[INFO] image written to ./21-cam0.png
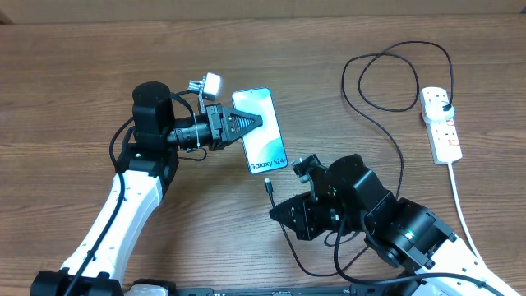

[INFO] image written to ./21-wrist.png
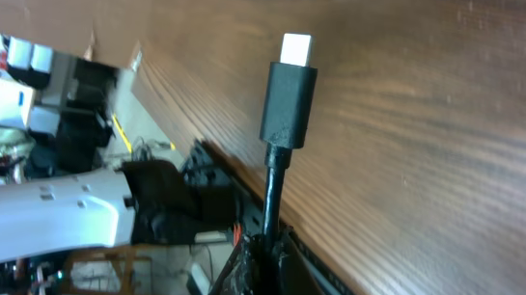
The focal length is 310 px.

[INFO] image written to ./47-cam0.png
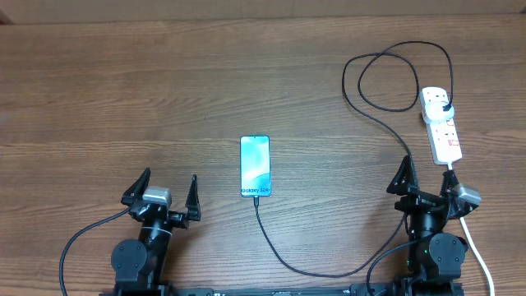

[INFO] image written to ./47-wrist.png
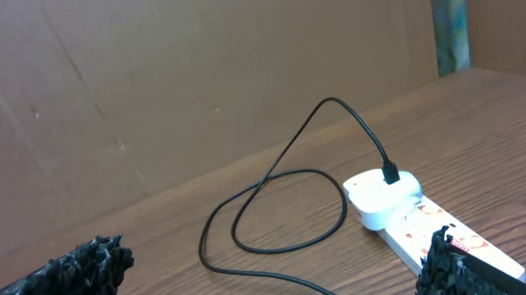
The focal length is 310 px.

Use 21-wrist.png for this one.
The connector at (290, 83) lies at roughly 7.9 centimeters from the camera.
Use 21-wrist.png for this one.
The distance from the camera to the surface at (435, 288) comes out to 25.9 centimeters.
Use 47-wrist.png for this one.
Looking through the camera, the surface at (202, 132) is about 62.3 centimeters away.
